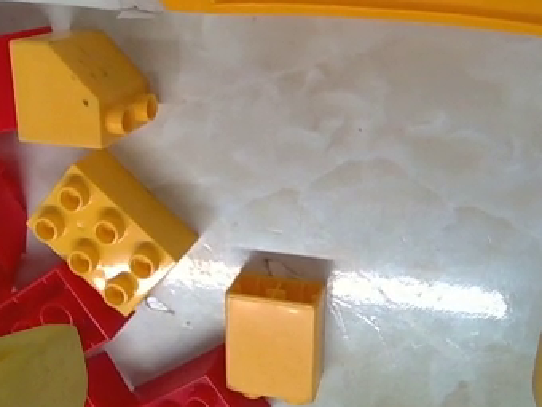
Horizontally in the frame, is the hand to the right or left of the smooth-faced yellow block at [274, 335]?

Right

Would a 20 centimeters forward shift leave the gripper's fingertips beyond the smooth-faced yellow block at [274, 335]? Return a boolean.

True

